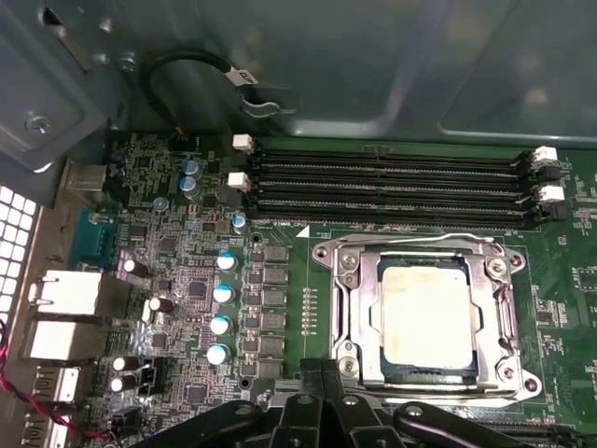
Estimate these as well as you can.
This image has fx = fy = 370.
- measured distance point [376, 19] to the cpu near [425, 314] (cm): 12.0
- distance camera to point [369, 391] (cm): 15.7
- depth to the cpu near [425, 314] (cm): 16.3
